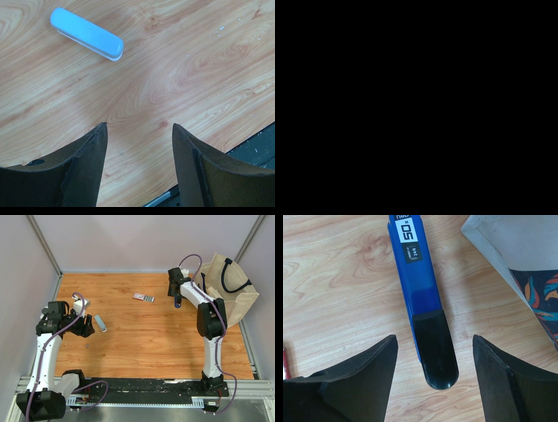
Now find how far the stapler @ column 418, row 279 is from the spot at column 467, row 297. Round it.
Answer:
Approx. 0.07 m.
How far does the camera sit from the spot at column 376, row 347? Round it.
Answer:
Approx. 0.12 m.
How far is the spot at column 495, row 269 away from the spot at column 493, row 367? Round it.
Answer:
Approx. 0.13 m.
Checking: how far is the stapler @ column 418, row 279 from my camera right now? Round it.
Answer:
Approx. 0.14 m.
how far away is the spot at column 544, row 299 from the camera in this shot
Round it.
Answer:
Approx. 0.14 m.
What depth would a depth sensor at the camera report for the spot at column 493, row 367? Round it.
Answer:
Approx. 0.09 m.
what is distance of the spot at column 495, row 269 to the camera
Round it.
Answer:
Approx. 0.19 m.
